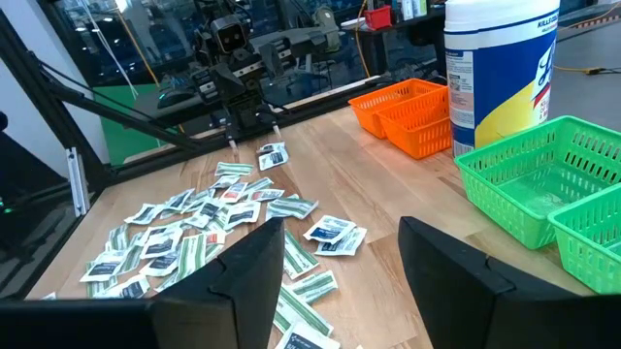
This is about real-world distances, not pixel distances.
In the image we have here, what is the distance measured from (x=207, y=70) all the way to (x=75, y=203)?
392 mm

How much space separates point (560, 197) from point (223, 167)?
1.767ft

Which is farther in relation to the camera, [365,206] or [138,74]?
[138,74]

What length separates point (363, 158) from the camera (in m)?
0.534

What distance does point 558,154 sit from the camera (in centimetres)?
37.2

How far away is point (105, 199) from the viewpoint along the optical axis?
2.152ft

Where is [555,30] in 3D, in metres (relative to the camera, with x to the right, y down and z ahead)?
(0.244, -0.147, 0.317)

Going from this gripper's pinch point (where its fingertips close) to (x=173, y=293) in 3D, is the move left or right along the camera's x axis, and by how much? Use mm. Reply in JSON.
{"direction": "left", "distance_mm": 37}

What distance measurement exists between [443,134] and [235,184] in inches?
13.93

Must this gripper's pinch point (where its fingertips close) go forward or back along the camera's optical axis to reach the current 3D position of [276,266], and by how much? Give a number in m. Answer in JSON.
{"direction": "back", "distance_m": 0.020}

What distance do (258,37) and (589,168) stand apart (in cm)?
53.8

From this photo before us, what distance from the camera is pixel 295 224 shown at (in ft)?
1.389

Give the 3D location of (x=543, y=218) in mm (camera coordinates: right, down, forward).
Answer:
(191, 37, 260)

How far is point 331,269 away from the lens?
1.117ft

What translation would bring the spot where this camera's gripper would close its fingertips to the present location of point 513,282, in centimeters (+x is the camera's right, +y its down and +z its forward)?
(2.9, 0.3, -4.8)

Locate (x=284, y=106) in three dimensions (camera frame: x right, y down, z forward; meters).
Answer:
(-0.085, -0.188, 0.862)

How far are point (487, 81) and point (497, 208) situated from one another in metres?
0.138

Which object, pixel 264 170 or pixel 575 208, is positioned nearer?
pixel 575 208

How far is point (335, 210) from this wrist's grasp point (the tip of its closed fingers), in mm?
320

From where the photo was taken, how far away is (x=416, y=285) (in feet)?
0.299

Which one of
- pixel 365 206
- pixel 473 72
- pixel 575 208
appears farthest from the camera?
pixel 365 206

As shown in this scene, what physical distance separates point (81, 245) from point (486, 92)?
637mm

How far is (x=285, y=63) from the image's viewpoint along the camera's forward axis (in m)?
0.577

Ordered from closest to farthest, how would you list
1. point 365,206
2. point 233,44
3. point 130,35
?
point 365,206 → point 233,44 → point 130,35

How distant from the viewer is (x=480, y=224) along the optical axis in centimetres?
34.4

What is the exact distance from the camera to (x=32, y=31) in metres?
2.678

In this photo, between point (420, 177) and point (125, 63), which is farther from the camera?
point (125, 63)
